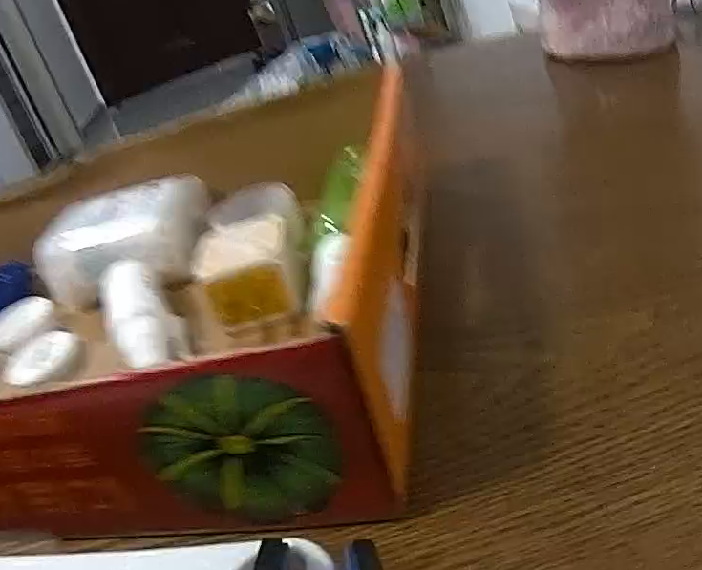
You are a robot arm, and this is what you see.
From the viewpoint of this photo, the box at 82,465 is 0.195 metres away.
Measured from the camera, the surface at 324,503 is 0.193 metres away.
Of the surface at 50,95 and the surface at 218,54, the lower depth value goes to the surface at 50,95.
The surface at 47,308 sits 0.358 metres from the camera.
